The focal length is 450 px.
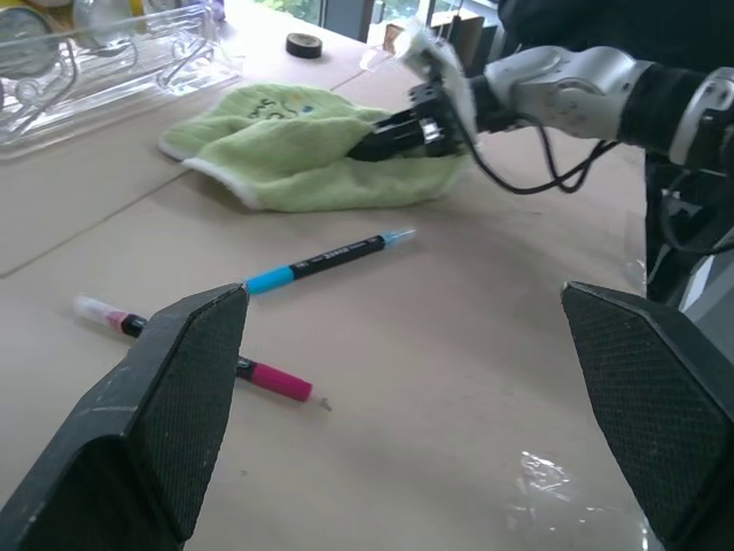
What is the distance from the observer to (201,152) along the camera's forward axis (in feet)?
1.23

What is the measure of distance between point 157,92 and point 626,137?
0.41 metres

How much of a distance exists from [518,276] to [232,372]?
29.7 centimetres

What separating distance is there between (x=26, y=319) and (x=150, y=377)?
22.7cm

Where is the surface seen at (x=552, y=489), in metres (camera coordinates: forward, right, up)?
(0.223, 0.091, -0.106)

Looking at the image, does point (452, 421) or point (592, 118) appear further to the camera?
point (592, 118)

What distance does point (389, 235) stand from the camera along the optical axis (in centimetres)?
34.1

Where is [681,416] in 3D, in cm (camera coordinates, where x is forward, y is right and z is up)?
(6.4, 4.5, -2.0)

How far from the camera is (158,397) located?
2.44 inches

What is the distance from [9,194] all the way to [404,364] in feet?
0.95

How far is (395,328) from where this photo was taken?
0.925 feet

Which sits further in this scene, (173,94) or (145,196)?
(173,94)

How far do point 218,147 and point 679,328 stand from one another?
1.192 feet

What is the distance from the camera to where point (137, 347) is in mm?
69

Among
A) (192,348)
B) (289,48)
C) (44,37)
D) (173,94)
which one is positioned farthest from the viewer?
(289,48)

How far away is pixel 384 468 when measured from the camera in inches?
8.43

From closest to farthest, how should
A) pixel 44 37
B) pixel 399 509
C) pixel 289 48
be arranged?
pixel 399 509, pixel 44 37, pixel 289 48

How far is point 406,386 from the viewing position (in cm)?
25.2

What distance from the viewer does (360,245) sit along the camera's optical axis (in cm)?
32.0

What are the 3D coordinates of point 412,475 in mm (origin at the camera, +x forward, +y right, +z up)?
(215, 21, -95)

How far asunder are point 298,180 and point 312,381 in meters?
0.18

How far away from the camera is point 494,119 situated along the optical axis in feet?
1.26
